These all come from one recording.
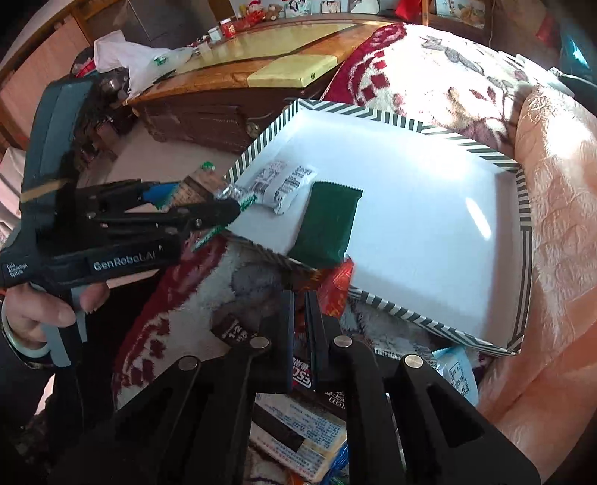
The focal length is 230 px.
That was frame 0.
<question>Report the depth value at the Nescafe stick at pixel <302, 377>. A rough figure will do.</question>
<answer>130 millimetres.</answer>
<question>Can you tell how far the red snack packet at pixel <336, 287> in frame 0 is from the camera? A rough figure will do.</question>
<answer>140 millimetres.</answer>
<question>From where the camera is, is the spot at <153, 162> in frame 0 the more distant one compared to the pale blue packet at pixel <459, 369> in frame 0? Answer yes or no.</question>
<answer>Yes.</answer>
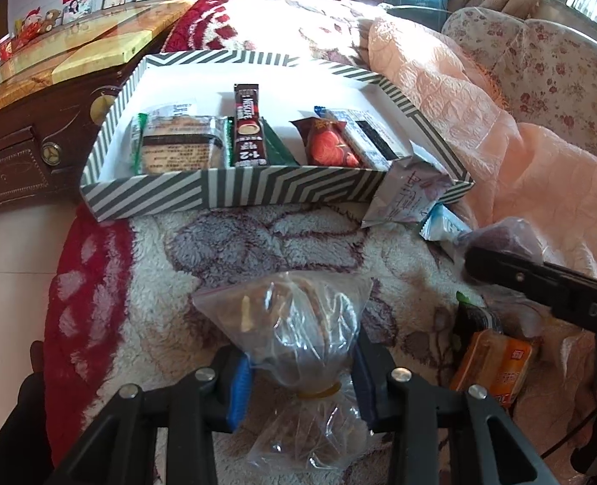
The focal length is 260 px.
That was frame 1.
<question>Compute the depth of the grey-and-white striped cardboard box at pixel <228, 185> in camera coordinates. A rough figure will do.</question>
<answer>149 millimetres.</answer>
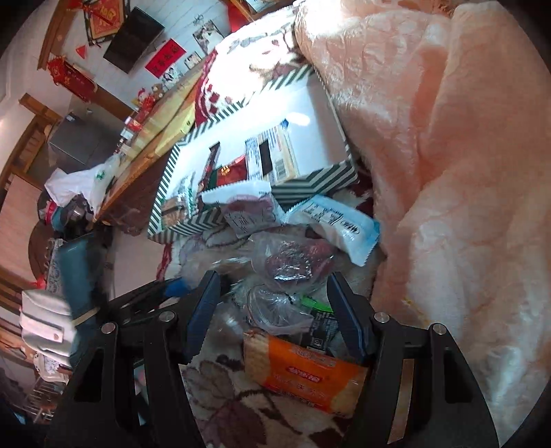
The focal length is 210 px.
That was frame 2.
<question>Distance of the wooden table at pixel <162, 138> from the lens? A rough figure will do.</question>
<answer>606 millimetres.</answer>
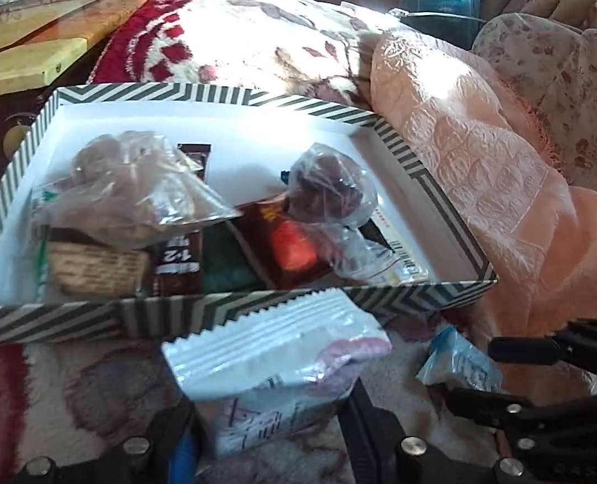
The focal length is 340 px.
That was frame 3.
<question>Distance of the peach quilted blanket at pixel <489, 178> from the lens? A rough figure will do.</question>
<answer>306 millimetres.</answer>
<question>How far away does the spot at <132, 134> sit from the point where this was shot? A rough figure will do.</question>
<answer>164 millimetres.</answer>
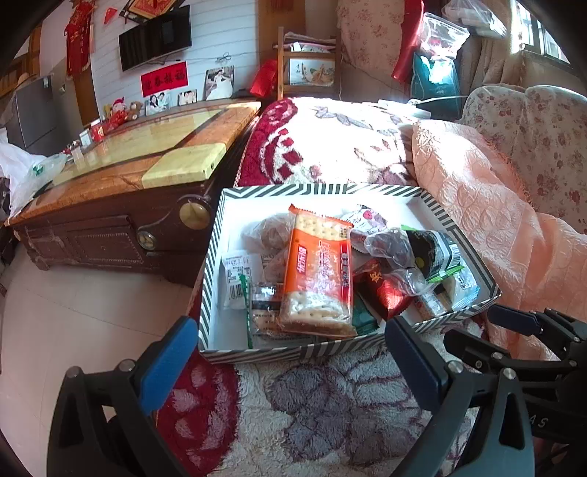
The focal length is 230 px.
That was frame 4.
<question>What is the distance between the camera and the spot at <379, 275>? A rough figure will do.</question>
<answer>198 millimetres.</answer>
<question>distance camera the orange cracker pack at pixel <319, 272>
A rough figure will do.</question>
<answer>177 millimetres.</answer>
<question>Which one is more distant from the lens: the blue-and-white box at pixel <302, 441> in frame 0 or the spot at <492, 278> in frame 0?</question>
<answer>The spot at <492, 278> in frame 0.</answer>
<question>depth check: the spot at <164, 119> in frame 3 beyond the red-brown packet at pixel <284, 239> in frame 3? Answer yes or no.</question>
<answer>Yes.</answer>
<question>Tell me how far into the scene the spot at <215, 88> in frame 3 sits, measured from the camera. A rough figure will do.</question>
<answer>279 millimetres.</answer>
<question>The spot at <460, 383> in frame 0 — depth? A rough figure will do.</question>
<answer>120 millimetres.</answer>
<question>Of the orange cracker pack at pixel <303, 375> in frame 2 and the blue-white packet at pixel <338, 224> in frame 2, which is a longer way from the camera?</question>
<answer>The blue-white packet.</answer>
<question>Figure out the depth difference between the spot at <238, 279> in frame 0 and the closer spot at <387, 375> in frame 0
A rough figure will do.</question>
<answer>153 millimetres.</answer>
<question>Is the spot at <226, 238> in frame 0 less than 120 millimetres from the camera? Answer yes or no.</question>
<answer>No.</answer>
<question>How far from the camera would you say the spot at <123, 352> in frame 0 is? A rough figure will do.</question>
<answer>221 millimetres.</answer>
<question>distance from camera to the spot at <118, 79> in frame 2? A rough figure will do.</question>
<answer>1475 millimetres.</answer>
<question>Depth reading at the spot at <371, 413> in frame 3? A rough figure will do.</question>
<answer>87 millimetres.</answer>
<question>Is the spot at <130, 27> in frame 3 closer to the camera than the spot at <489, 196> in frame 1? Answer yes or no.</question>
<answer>No.</answer>
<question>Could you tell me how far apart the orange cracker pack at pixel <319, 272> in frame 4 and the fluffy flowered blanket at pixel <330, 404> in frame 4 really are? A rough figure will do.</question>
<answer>109 millimetres.</answer>
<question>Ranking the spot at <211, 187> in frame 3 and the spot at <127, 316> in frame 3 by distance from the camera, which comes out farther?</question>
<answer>The spot at <211, 187> in frame 3.</answer>
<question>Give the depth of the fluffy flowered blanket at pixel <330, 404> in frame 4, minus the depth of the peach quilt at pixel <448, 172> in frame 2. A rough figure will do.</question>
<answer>51 millimetres.</answer>
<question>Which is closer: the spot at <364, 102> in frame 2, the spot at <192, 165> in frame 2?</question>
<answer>The spot at <364, 102> in frame 2.</answer>
